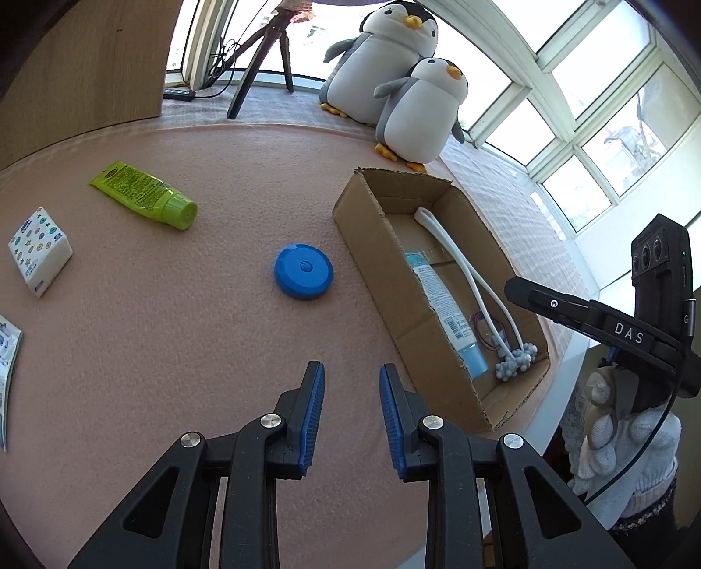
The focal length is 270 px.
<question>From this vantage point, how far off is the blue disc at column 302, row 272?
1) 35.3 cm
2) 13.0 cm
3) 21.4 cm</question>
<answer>3) 21.4 cm</answer>
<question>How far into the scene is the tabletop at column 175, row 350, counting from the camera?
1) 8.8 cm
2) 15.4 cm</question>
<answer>2) 15.4 cm</answer>
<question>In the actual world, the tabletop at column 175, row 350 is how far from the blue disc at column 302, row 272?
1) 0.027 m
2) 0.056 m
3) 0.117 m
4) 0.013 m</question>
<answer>3) 0.117 m</answer>
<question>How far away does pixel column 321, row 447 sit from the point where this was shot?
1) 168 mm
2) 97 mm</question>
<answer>1) 168 mm</answer>
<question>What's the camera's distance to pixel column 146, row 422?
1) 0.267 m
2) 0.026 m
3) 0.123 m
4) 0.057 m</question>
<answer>3) 0.123 m</answer>
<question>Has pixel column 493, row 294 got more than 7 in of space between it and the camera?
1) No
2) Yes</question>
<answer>2) Yes</answer>
